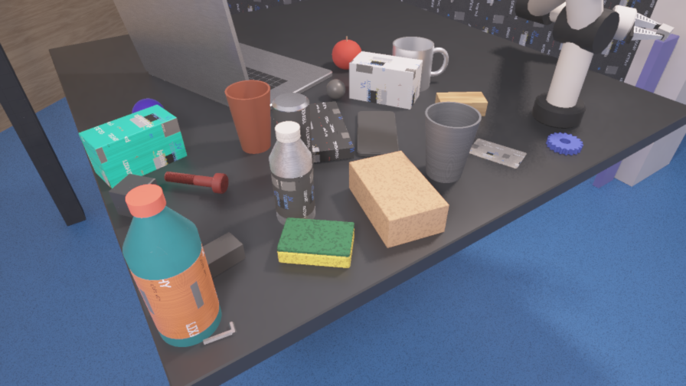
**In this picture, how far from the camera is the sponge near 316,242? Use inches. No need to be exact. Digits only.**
22

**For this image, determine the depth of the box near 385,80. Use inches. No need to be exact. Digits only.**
34

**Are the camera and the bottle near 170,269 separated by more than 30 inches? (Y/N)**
N

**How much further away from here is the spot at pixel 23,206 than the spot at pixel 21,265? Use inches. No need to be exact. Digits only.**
11

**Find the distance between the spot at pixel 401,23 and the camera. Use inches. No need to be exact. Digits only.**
51

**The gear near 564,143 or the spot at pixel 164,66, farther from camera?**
spot at pixel 164,66

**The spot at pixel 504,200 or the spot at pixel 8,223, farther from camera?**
spot at pixel 8,223

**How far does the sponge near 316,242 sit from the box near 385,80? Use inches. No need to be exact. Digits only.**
17

